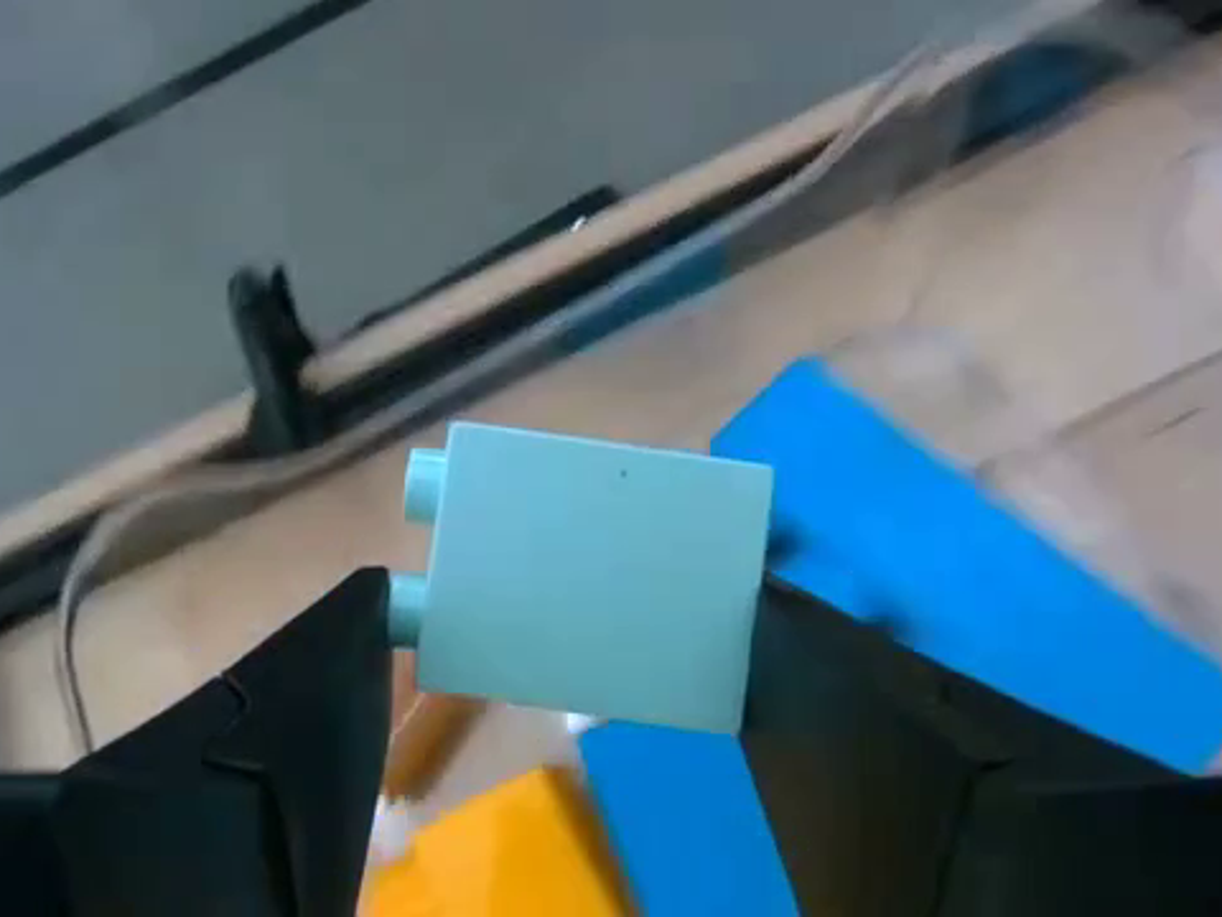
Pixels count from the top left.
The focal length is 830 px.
Does a 0.67 inches opening suffice to grasp the light blue brick across its width? no
